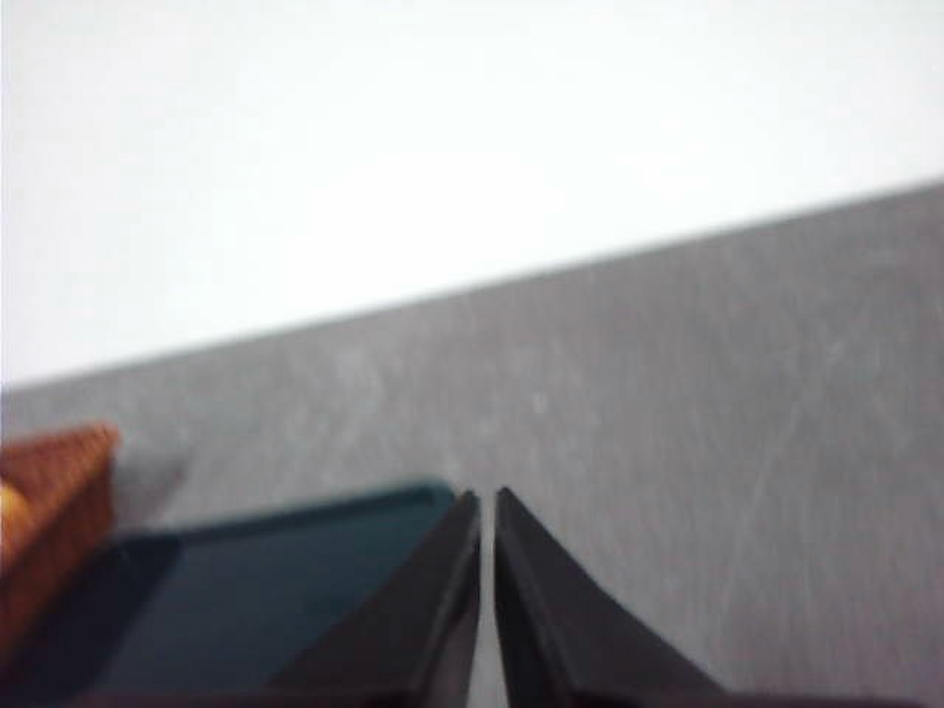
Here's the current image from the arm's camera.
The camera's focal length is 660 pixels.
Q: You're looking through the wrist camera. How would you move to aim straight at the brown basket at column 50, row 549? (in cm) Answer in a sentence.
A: The in-plane displacement between the gripper axis and the brown basket amounts to 28.1 centimetres to the left and 20.3 centimetres down.
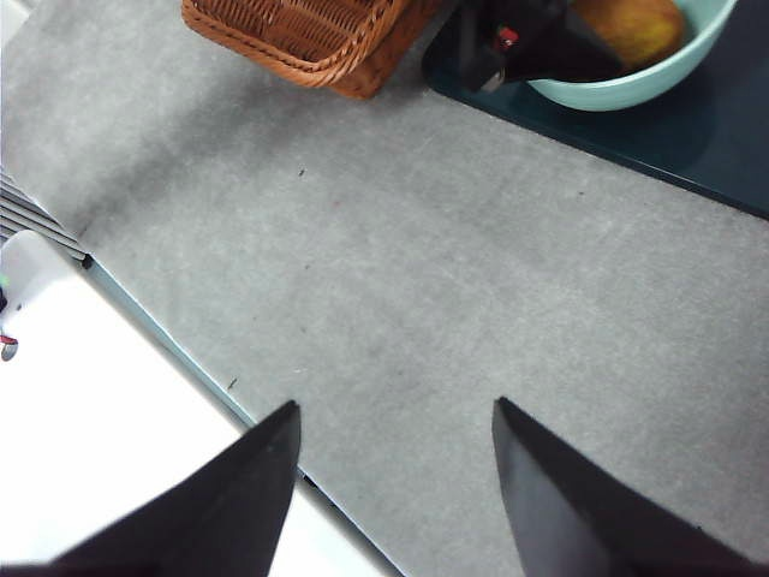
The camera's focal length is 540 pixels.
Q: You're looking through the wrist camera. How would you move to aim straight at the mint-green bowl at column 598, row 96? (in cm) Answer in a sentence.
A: The in-plane displacement between the gripper axis and the mint-green bowl amounts to 10.7 centimetres to the right and 6.2 centimetres up.
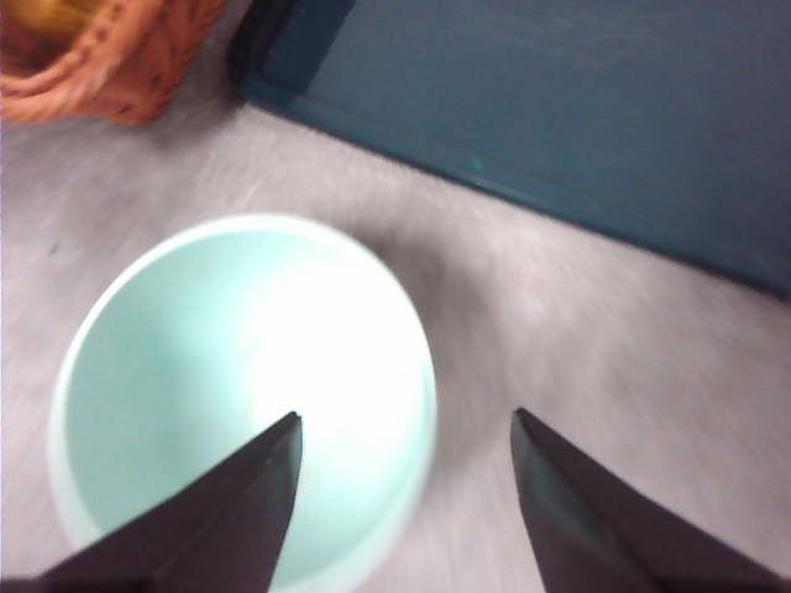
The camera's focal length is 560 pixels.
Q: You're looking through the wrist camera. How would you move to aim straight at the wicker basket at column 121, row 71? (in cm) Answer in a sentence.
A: The in-plane displacement between the gripper axis and the wicker basket amounts to 11.1 centimetres to the left and 7.5 centimetres up.
